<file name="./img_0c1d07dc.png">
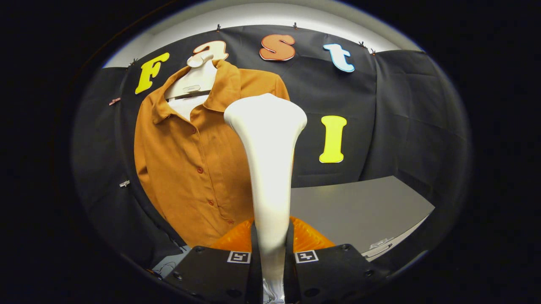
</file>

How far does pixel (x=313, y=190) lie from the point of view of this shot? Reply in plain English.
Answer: It's roughly 41 cm from the lens.
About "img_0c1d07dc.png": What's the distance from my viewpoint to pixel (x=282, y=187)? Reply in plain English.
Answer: Roughly 11 cm.
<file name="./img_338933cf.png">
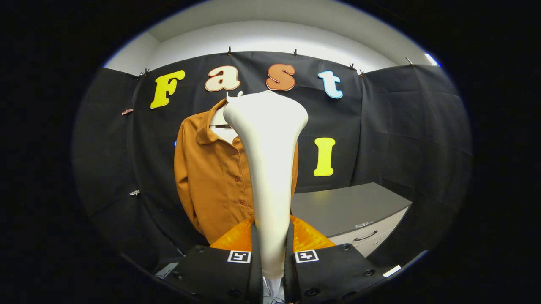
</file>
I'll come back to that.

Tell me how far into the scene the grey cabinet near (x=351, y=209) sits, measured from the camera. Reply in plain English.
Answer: Close to 42 cm.
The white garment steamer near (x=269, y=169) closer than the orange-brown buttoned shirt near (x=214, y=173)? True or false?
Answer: True
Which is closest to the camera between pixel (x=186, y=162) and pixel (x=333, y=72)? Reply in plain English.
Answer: I'd say pixel (x=186, y=162).
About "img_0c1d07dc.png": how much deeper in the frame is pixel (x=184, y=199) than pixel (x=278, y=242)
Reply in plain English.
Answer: Around 18 cm deeper.
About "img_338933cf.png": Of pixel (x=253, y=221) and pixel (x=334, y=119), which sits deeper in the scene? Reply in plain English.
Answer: Pixel (x=334, y=119) lies farther out.
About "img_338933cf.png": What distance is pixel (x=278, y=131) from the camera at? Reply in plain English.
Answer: 11 cm or so.
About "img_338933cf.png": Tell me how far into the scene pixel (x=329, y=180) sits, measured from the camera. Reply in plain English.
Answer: It's 100 cm away.
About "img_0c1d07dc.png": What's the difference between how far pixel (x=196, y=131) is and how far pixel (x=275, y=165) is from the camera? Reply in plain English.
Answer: The gap is 14 cm.
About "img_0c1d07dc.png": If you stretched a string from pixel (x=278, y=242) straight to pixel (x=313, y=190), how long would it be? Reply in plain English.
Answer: I get 33 cm.
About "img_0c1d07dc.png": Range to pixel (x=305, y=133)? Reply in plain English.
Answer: About 73 cm from the camera.
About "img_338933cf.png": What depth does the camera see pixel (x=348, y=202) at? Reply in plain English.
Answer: That's 47 cm.
